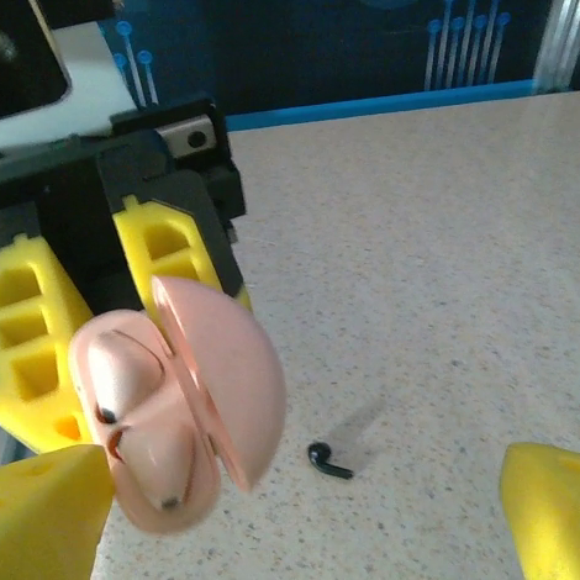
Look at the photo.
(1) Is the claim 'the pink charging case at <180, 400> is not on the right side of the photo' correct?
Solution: yes
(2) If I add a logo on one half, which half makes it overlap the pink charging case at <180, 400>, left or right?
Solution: left
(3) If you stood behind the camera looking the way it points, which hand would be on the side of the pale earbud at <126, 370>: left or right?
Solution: left
